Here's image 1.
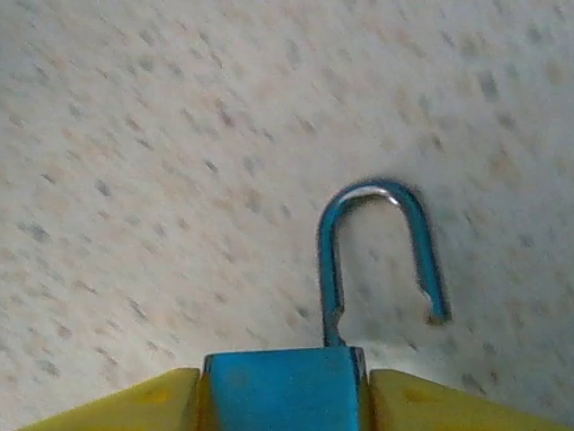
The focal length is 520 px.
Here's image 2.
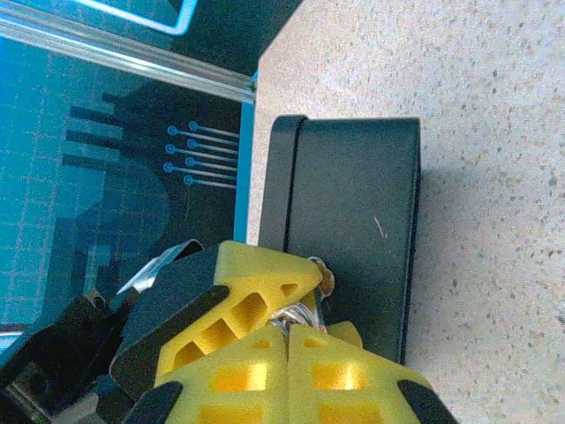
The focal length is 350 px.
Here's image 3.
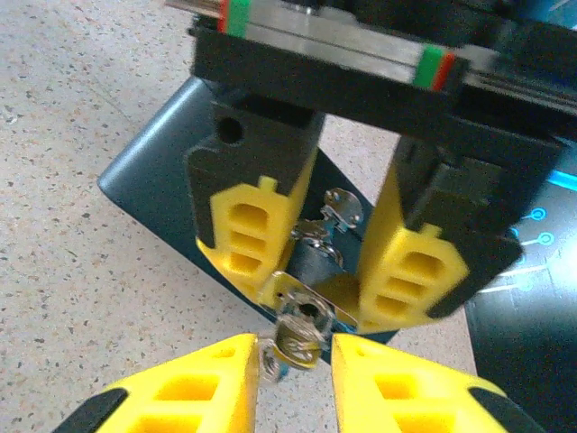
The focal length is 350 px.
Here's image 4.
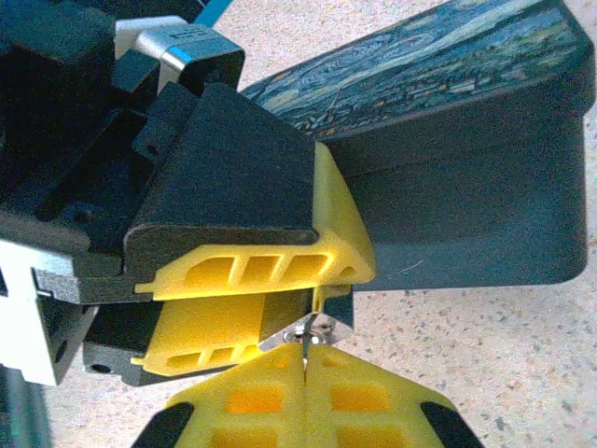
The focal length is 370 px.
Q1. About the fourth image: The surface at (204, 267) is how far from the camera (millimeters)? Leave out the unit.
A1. 82

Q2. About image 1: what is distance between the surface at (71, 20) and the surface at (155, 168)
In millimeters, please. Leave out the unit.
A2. 52

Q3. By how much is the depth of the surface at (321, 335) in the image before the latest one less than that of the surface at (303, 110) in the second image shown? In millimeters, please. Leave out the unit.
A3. 364

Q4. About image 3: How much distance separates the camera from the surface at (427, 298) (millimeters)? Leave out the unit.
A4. 95

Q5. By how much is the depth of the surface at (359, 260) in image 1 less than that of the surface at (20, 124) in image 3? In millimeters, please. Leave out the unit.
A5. 92

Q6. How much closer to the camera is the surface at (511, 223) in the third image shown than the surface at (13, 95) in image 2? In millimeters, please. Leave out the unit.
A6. 482

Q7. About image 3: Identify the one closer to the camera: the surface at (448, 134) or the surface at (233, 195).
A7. surface at (448, 134)

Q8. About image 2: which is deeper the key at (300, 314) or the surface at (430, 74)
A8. surface at (430, 74)

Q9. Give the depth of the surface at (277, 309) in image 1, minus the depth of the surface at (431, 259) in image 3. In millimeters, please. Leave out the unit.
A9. 32

